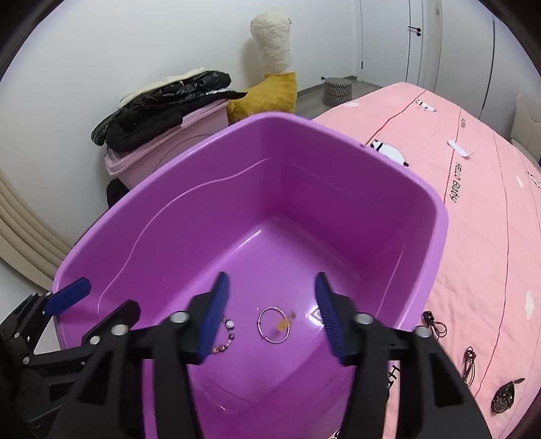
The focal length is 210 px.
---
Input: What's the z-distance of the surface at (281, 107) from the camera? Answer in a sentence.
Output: It's about 1.264m away.
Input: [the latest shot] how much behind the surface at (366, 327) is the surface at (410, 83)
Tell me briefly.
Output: Estimated 1.546m.
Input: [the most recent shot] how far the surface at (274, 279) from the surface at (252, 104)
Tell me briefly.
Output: Approximately 1.188m.
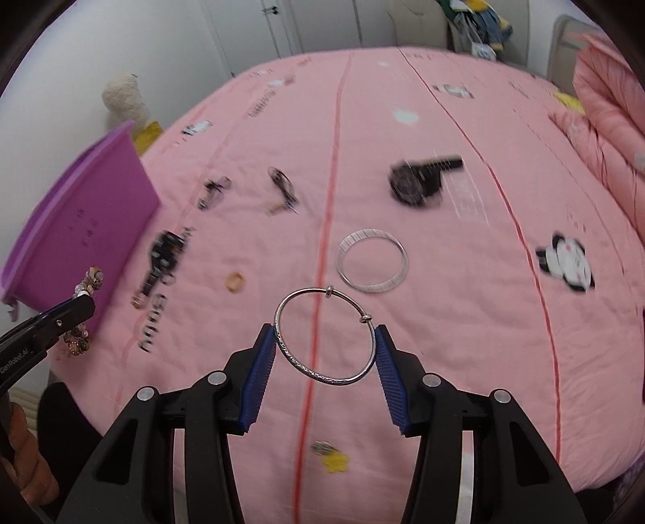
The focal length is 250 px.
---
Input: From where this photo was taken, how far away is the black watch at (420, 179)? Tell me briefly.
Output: About 0.253m from the camera.
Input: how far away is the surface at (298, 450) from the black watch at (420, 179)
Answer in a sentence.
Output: It comes to 0.299m.
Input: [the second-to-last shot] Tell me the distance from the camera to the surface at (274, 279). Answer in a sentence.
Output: It's about 0.307m away.
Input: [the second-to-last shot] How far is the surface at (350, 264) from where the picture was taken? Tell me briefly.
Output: Close to 0.305m.
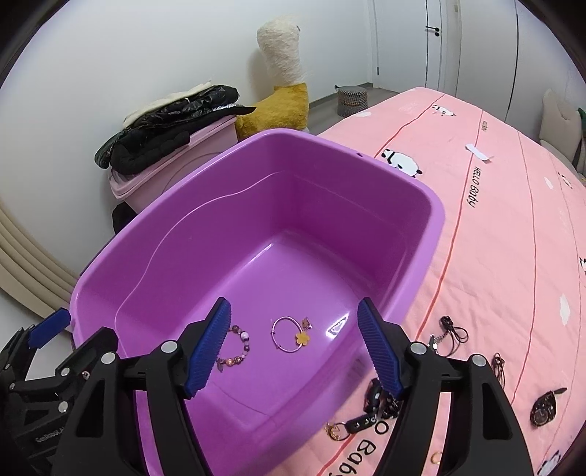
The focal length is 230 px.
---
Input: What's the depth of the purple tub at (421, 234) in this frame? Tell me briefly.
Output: Around 0.175m.
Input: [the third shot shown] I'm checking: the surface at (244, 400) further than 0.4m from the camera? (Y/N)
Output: N
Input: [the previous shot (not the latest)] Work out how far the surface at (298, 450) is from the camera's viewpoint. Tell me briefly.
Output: Roughly 0.167m from the viewpoint.
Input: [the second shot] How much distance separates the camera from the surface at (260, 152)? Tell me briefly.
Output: Roughly 0.405m from the viewpoint.
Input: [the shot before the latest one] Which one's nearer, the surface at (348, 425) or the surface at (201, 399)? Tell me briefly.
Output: Going with the surface at (201, 399).
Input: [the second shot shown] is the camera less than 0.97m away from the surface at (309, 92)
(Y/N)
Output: Y
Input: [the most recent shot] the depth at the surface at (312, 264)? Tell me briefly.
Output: Approximately 0.364m.
